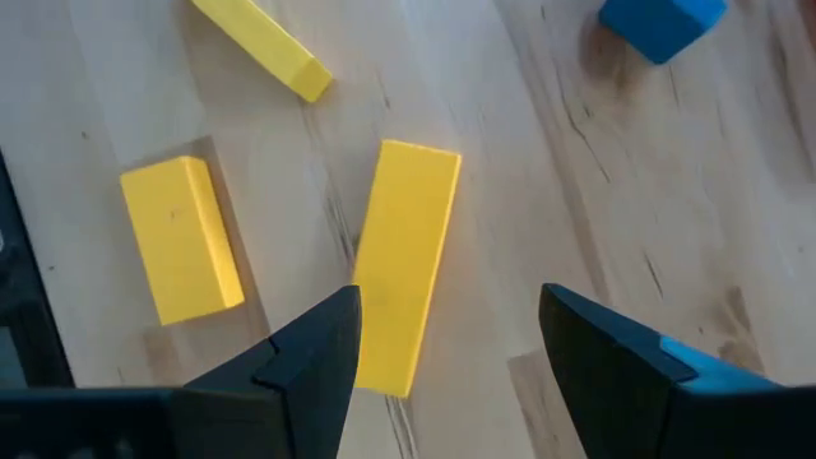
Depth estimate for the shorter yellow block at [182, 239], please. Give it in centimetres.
15.5 cm
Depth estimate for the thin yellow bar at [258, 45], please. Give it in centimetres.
14.1 cm
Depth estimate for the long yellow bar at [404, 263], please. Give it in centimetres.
14.6 cm
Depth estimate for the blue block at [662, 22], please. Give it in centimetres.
12.8 cm
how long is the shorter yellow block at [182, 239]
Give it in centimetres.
6.0 cm
